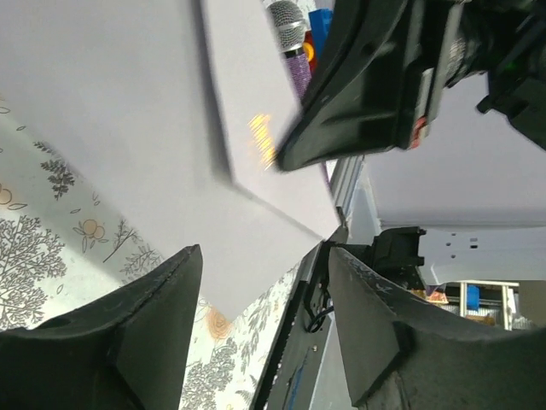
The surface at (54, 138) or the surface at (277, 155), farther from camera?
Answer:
the surface at (277, 155)
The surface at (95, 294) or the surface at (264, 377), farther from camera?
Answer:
the surface at (264, 377)
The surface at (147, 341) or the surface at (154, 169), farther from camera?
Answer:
the surface at (154, 169)
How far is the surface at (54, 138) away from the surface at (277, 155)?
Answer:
approx. 11.3cm
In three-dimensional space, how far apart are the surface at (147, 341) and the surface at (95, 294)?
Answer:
approx. 17.9cm
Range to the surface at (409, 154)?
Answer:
approx. 77.5cm
